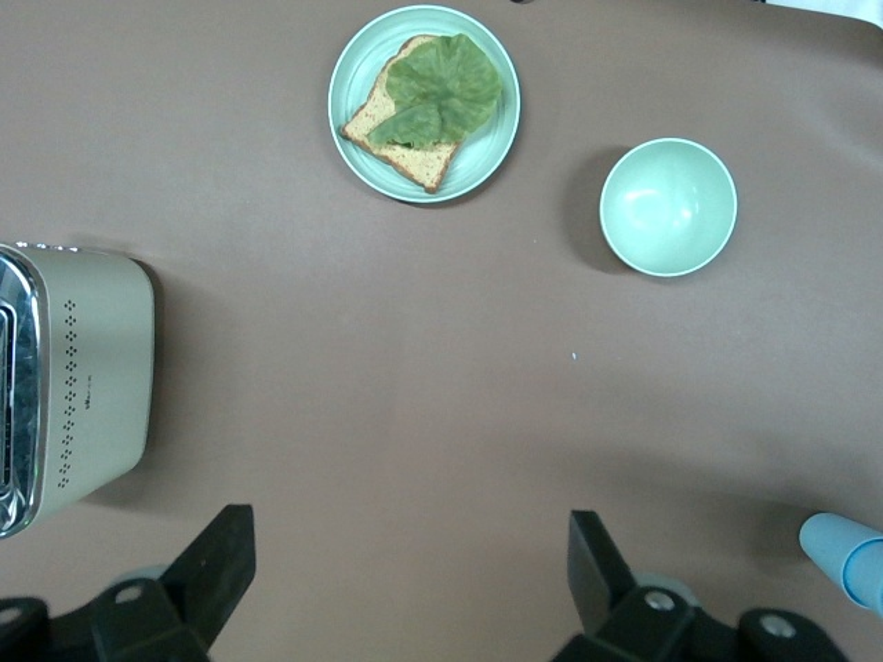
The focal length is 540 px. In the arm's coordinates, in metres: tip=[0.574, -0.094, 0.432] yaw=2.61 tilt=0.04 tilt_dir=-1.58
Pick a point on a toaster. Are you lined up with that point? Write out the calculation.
Toaster: at (75, 304)
Where the gripper would land: (445, 371)
Gap right in the picture: about -0.321 m
Gap up in the picture: about 0.079 m
Picture right, in the arm's axes = (cos(yaw), sin(yaw)) = (cos(2.61), sin(2.61)) = (-0.862, 0.507)
Picture up, in the arm's axes = (-sin(yaw), cos(yaw)) = (-0.507, -0.862)
Move = gap right * picture right + gap up * picture up = -0.321 * (-0.862, 0.507) + 0.079 * (-0.507, -0.862) = (0.237, -0.231) m
Goal = tip + move = (0.574, -0.094) + (0.237, -0.231) = (0.811, -0.325) m
Length of the move = sqrt(0.237^2 + (-0.231)^2) = 0.331 m
Lined up (within 0.02 m)? 0.331 >= 0.02, so no
